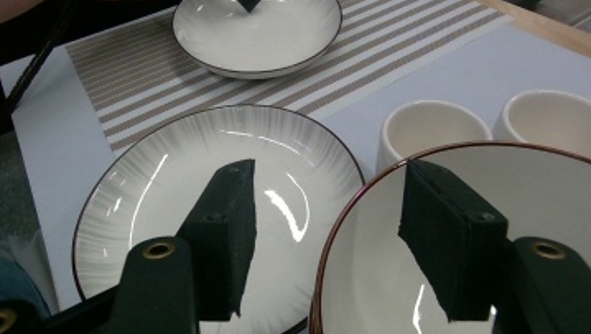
Operator: What's the camera depth reading for pixel (260,301)?
Robot: Pixel (260,301) sits about 21.0 centimetres away.
Operator: Can you tell me which is farther away, pixel (488,222) or pixel (265,173)?
Robot: Pixel (265,173) is the more distant one.
Operator: distance from camera to pixel (234,142)?
Robot: 28.5 centimetres, roughly.
Operator: what depth is pixel (371,78) at
Robot: Depth: 35.7 centimetres.
